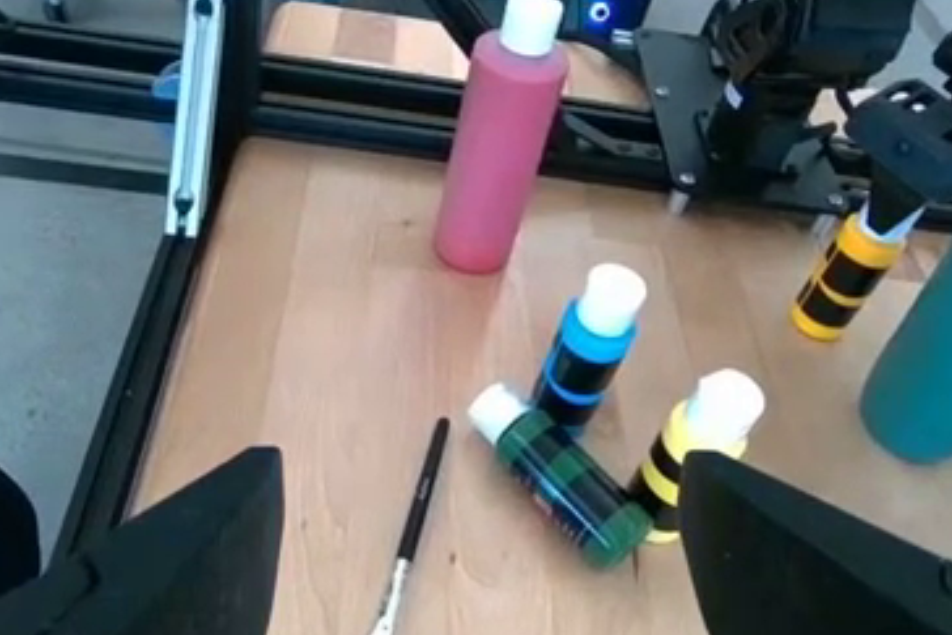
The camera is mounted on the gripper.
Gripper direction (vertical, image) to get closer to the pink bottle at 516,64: up.
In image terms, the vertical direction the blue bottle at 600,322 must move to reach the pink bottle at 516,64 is up.
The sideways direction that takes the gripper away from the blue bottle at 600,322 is left.
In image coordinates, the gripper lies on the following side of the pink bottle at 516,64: left.
